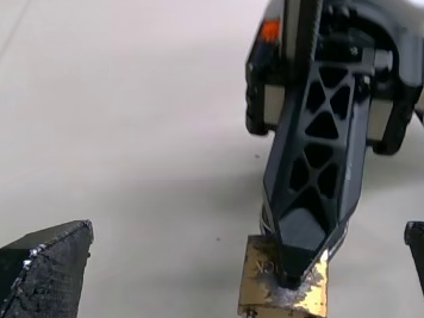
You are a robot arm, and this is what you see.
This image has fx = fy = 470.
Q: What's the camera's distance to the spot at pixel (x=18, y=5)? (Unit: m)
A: approximately 0.564 metres
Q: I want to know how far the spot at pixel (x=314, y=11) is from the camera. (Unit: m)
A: approximately 0.149 metres
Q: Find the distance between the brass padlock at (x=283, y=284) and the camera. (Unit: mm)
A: approximately 125 millimetres
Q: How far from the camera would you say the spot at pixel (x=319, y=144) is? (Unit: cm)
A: approximately 14.3 centimetres
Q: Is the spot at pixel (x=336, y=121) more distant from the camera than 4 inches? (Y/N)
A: Y
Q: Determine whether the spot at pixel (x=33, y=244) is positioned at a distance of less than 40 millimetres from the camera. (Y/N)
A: N
